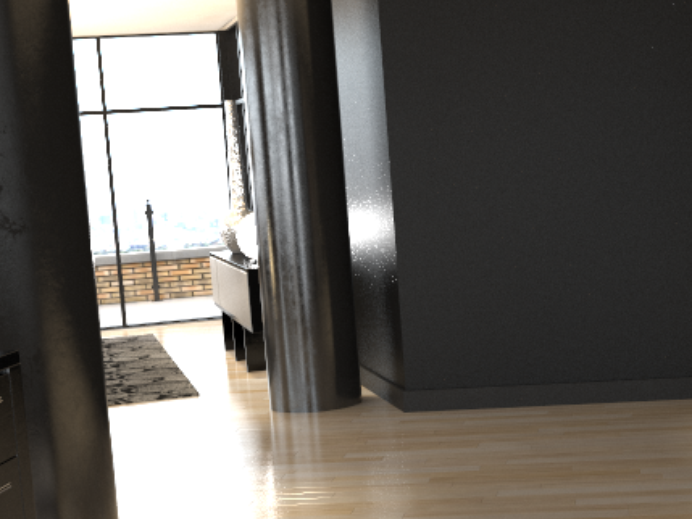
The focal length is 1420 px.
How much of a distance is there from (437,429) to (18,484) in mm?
4415

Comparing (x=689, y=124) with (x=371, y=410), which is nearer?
(x=689, y=124)

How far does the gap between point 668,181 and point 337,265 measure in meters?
1.97

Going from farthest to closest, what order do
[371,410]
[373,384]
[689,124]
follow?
[373,384] → [371,410] → [689,124]

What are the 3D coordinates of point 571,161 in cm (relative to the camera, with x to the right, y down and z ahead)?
(125, -54, 780)

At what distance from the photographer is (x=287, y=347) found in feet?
27.3

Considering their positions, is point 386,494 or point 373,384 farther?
point 373,384

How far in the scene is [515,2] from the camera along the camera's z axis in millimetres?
7789

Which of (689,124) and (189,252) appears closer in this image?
(689,124)

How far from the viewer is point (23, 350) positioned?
15.0ft

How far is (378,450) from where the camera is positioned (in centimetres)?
708

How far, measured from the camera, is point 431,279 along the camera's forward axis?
800cm

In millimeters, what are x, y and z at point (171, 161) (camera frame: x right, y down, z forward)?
(-1637, -918, 13716)

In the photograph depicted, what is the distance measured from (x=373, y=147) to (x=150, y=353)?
3843 mm

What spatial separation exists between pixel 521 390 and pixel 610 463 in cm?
160

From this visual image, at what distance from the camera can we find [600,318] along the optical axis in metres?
7.84

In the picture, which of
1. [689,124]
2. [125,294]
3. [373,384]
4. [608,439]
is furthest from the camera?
[125,294]

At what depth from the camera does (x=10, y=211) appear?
453 centimetres

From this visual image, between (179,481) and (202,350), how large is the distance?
190 inches

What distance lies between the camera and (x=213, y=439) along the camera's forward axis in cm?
773

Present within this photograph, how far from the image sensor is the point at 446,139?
26.0 feet

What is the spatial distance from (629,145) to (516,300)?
1.06m

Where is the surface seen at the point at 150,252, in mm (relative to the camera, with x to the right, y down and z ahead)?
(-1841, -62, 13729)
